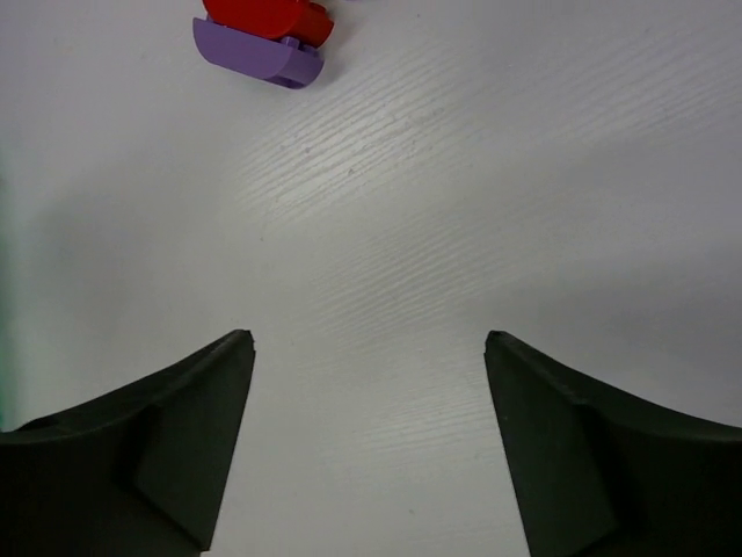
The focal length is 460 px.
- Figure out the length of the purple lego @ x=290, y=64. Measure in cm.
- roughly 6.7 cm
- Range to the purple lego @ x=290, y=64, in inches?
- roughly 8.7 in
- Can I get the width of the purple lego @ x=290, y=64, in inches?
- roughly 0.7 in
